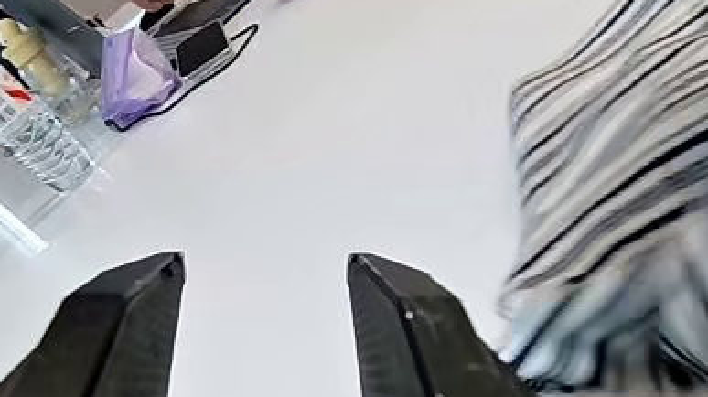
(1) Given a maximum jaw aperture of 7 centimetres, is the soft purple bag @ [134, 77] too wide to be grasped between the jaws?
Solution: Yes.
(2) Considering only horizontal position, should the soft purple bag @ [134, 77] be moved right or left to be centred in the frame?
Solution: right
(3) Hey, the place where the soft purple bag @ [134, 77] is: how would the small tan bottle @ [35, 53] have to move to get there, in the camera's left/right, up/down and forward/back? Give it in cm.
Solution: right: 17.9, down: 7.0, back: 11.7
